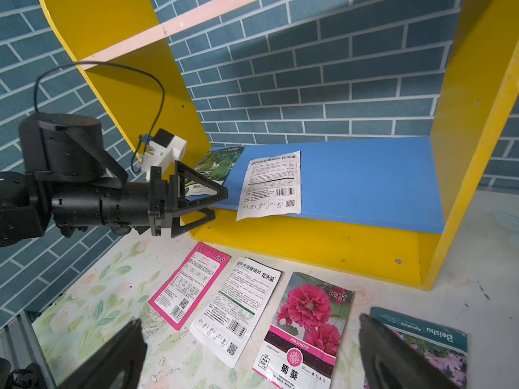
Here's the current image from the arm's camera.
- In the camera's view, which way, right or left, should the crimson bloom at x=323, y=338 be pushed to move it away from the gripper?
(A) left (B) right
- (B) right
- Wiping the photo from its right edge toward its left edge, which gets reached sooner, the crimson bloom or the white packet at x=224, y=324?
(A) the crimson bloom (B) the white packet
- (A) the crimson bloom
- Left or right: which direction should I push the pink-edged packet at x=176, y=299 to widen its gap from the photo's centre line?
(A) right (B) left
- (B) left
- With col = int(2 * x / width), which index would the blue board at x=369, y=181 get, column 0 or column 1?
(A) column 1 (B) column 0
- (A) column 1
